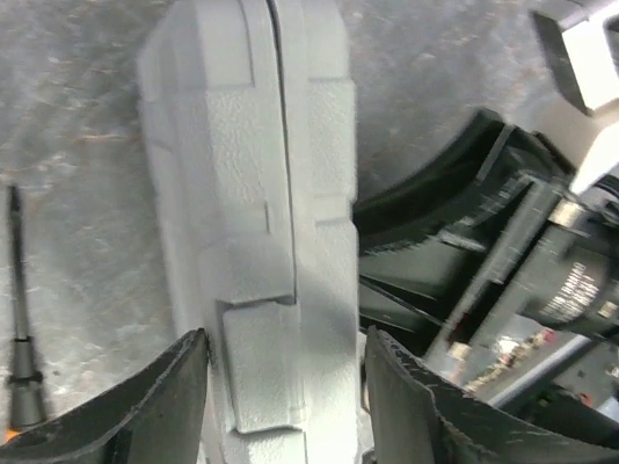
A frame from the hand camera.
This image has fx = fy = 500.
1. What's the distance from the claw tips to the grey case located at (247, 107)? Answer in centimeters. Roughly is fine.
7 centimeters
